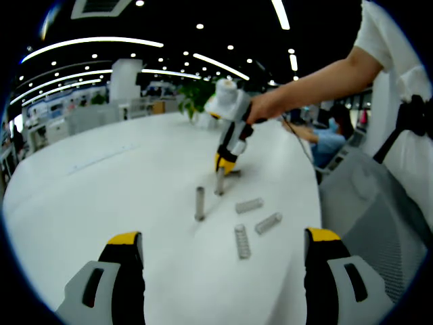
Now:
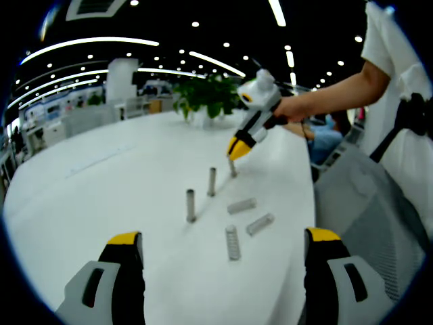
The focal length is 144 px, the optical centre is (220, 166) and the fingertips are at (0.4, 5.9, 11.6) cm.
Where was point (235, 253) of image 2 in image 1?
[245, 251]
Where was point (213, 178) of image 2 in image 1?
[221, 177]
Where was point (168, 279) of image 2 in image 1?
[174, 278]
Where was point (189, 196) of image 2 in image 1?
[199, 193]
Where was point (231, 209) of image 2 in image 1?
[239, 208]
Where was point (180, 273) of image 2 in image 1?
[188, 272]
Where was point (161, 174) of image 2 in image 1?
[166, 173]
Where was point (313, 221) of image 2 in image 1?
[319, 221]
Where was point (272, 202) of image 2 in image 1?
[279, 201]
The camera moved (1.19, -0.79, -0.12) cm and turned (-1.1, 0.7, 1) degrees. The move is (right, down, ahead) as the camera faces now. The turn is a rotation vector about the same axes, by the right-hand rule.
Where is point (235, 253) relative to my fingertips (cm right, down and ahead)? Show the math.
In image 1: (245, 251)
Lens distortion: too large to triangulate
Depth ≈ 16.9 cm
Right of the camera ≈ 2.0 cm
Down from the camera ≈ 11.8 cm
Offset = (right, down, depth) − fingertips = (2.0, 11.8, 16.9) − (0.4, 5.9, 11.6) = (1.6, 5.9, 5.3) cm
Between the fingers? no
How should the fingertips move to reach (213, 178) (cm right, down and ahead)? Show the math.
In image 1: (221, 177)
Lens distortion: small
Corrected for the turn = (221, 177) rotated by (1.1, -0.7, -1) degrees = (219, 174)
Parallax in x = 219 − 213 = 6 px, too small to triangulate
Depth ≈ 25.6 cm
Right of the camera = (x − centre x) × depth / focal length = (213 − 220) × 25.6 / 144 = -1.2 cm
Down from the camera = (y − centre y) × depth / focal length = (178 − 166) × 25.6 / 144 = 2.1 cm
Offset = (right, down, depth) − fingertips = (-1.2, 2.1, 25.6) − (0.4, 5.9, 11.6) = (-1.6, -3.8, 14.0) cm
Between the fingers? no
